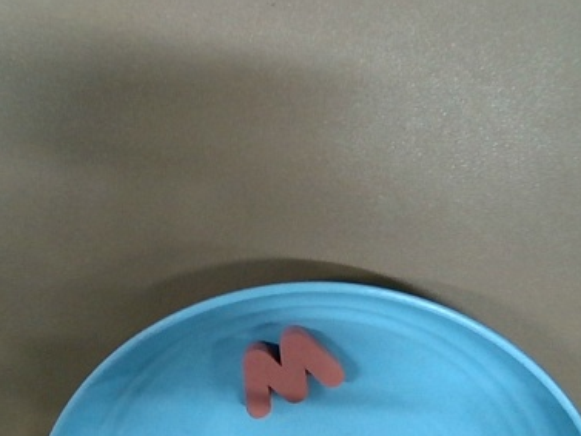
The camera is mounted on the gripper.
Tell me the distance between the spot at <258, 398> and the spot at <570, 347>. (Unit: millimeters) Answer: 111mm
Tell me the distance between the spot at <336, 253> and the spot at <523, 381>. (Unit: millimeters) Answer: 73mm
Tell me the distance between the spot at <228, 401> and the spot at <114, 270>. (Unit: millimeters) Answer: 62mm
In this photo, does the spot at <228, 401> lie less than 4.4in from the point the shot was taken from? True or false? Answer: False
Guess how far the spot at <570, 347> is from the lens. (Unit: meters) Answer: 0.209m
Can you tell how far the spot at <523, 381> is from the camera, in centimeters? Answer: 19.4cm
